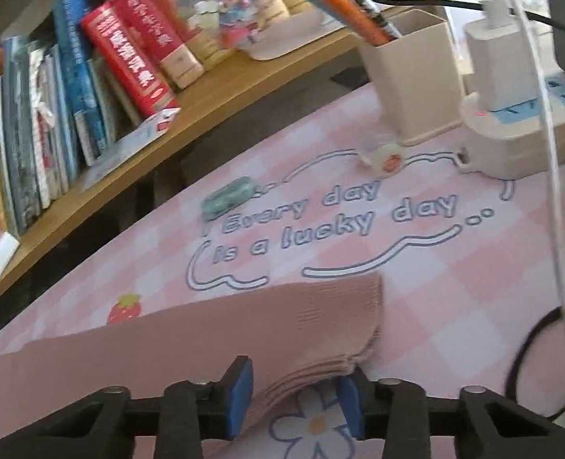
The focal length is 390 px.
Tell me: point (397, 335) or point (238, 101), which is nearer the camera?
Closer: point (397, 335)
I want the one farther from the camera, point (132, 247) or point (285, 447).
Probably point (132, 247).
Guess how far point (518, 187) is from the lens.
Close to 17.7 centimeters.
Could you estimate how far point (74, 221) is from the camera?
Approximately 35.3 centimeters.
Distance, point (518, 187) to point (132, 247)?
Roughly 29.0 centimeters in a straight line.
